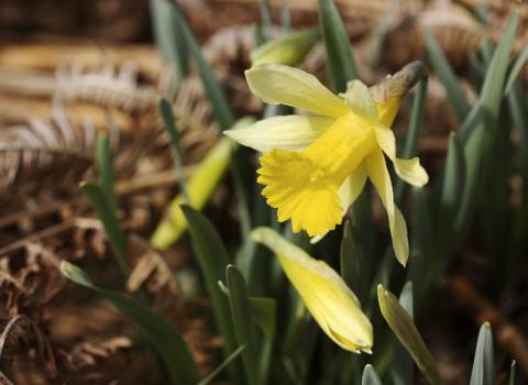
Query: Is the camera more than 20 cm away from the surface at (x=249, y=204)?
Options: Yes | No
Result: Yes
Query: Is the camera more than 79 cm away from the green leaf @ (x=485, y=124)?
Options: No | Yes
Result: No
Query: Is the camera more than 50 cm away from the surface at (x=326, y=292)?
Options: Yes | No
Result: No
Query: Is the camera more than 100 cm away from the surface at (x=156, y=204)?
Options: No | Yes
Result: No
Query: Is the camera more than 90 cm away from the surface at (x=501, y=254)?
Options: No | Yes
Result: No
